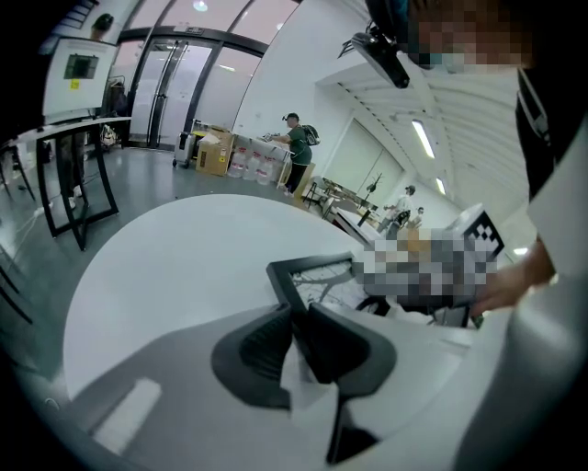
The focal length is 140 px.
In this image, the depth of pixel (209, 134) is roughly 6.0 ft.
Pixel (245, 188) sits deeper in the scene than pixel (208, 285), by 6.4 ft.
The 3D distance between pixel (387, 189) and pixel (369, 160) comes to 5.5 ft.
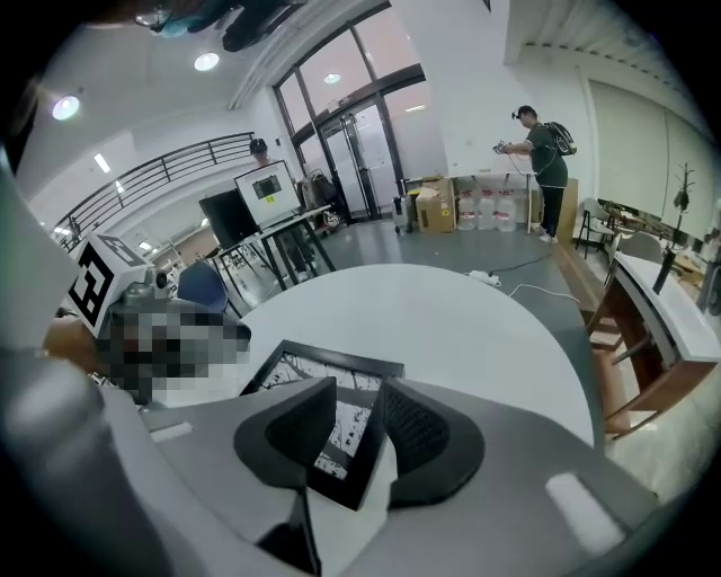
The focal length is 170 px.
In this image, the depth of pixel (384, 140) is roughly 8.5 ft.
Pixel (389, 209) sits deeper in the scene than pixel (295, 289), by 10.3 ft.
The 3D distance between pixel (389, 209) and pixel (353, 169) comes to 3.9 ft.
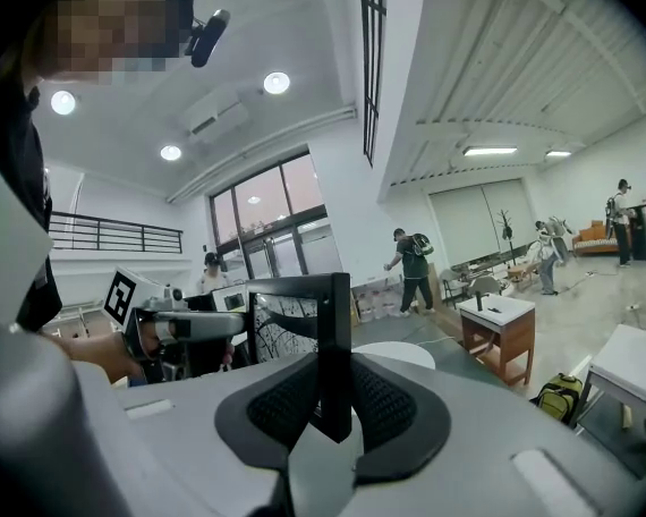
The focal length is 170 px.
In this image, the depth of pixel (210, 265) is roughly 6.6 ft.
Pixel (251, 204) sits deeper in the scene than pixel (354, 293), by 4.6 ft.
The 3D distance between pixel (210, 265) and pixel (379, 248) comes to 10.4 ft.
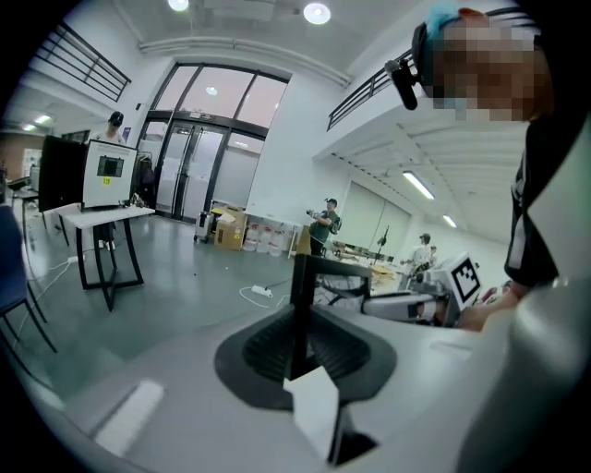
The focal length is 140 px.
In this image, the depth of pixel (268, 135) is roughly 8.9 ft.
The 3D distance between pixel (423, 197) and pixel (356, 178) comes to 7.1 ft.
